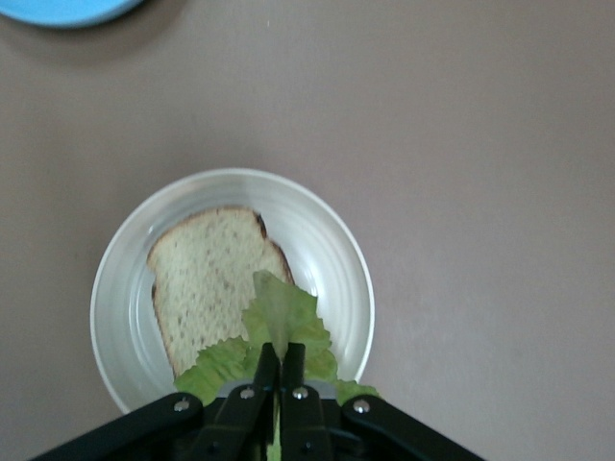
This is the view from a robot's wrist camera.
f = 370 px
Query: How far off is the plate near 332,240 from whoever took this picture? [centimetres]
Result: 26.7cm.
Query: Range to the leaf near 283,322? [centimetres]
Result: 16.2cm.
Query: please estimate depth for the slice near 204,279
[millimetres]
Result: 268mm.
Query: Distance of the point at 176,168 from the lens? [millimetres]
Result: 295mm.
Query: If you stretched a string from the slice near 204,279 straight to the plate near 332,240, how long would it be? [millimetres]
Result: 96mm.
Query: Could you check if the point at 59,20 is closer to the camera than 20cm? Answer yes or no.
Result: No.
